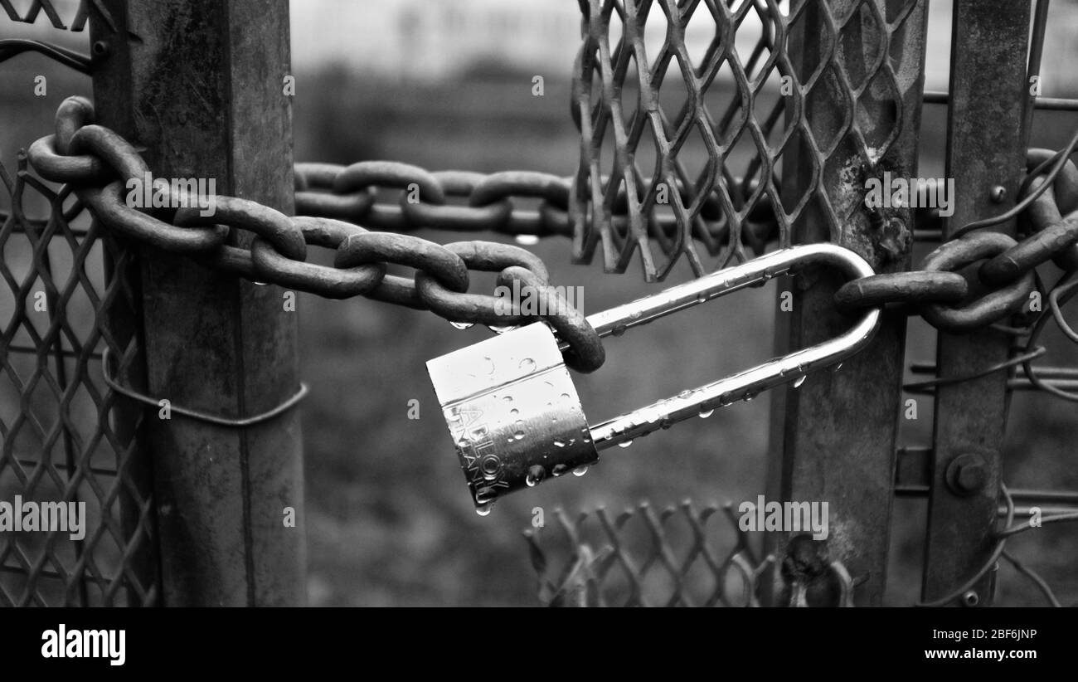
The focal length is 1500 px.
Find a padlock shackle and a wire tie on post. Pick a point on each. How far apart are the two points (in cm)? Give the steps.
Padlock shackle: pixel (747, 376), depth ≈ 47.3 cm
Wire tie on post: pixel (201, 415), depth ≈ 52.0 cm
Difference in the image plane ≈ 18.3 cm
Depth difference = 52.0 - 47.3 = 4.7 cm
Distance = sqrt(difference in the image plane^2 + depth difference^2) = sqrt(18.3^2 + 4.7^2) = 18.9 cm
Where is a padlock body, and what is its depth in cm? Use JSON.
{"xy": [511, 411], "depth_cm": 45.2}
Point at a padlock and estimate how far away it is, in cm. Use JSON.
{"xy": [543, 399], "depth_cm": 45.3}
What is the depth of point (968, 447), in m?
0.53
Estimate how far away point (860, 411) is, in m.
0.52
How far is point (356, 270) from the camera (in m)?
0.47
